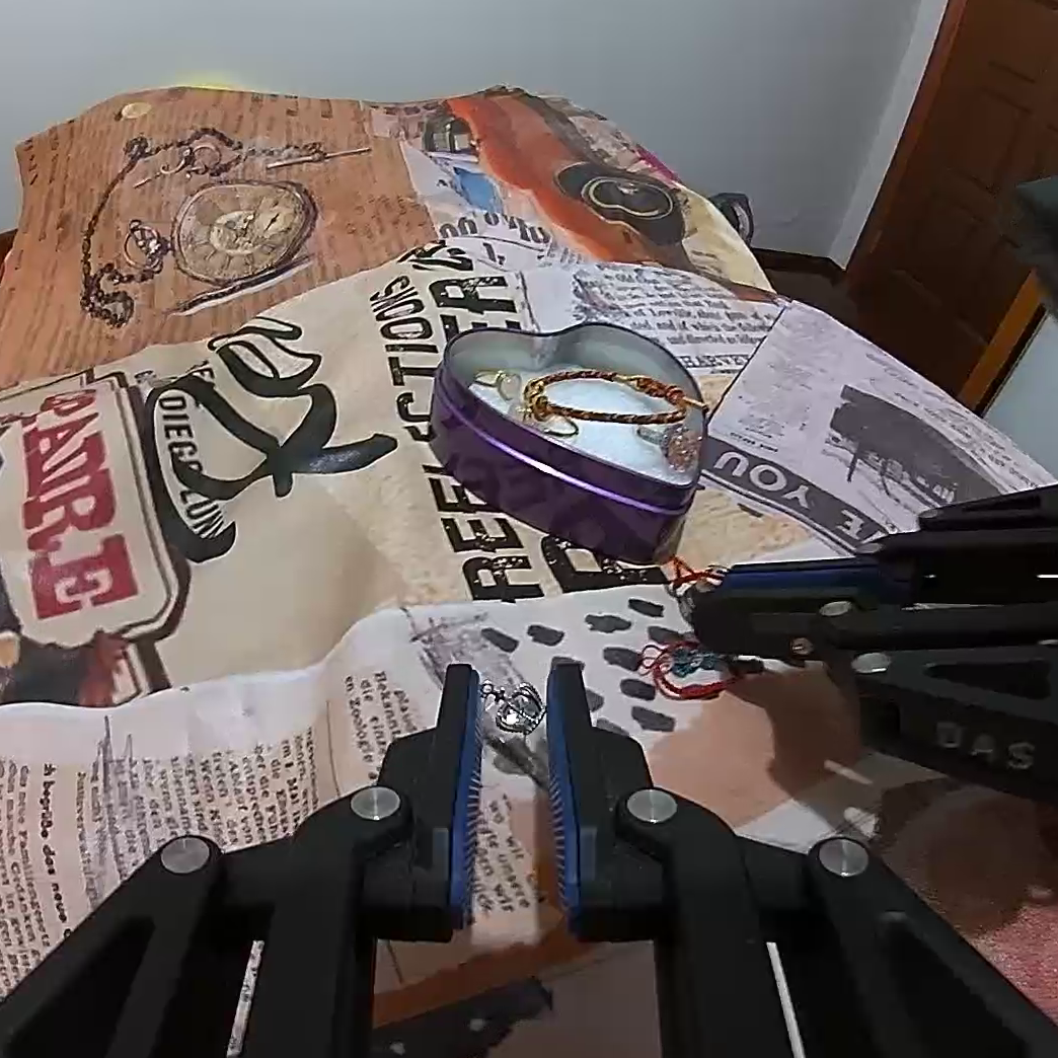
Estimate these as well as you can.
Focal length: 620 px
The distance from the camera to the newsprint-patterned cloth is twelve centimetres.
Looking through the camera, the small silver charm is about fifteen centimetres away.
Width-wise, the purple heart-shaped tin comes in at nine centimetres.
